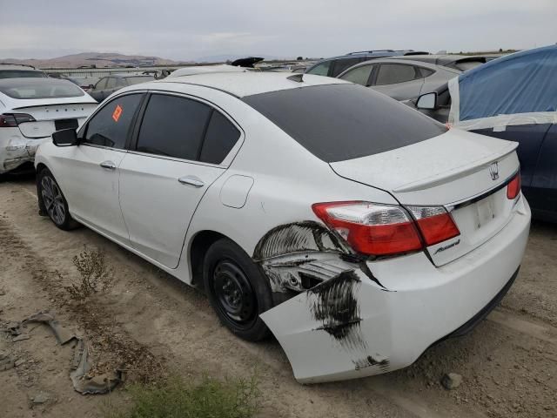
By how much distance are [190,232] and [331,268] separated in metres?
1.12

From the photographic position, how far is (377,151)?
2541 millimetres

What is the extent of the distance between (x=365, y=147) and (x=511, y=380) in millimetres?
1459

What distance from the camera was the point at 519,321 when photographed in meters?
3.00

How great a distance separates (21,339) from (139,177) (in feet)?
4.24

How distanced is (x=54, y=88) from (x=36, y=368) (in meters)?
5.47

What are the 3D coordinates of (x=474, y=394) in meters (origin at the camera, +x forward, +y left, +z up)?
(2.43, -1.01, -0.95)

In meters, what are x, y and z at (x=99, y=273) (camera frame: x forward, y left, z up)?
(3.54, 1.34, -0.49)

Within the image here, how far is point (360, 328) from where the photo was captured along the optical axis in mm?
2104

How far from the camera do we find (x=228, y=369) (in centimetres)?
271

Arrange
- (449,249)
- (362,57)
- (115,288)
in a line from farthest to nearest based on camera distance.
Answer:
1. (362,57)
2. (115,288)
3. (449,249)

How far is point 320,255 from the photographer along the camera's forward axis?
217 cm

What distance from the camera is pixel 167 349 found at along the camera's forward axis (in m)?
2.91

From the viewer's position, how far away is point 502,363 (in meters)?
2.63

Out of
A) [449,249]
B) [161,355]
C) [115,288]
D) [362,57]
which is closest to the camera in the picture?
[449,249]

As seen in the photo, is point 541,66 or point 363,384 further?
point 541,66

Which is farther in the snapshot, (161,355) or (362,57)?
(362,57)

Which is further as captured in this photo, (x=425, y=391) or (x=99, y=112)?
(x=99, y=112)

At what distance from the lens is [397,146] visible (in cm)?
263

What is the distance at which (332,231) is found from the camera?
2111 mm

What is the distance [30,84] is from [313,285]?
6.50 metres

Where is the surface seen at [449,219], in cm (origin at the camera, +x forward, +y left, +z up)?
(216, -78, -5)

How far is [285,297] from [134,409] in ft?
2.87
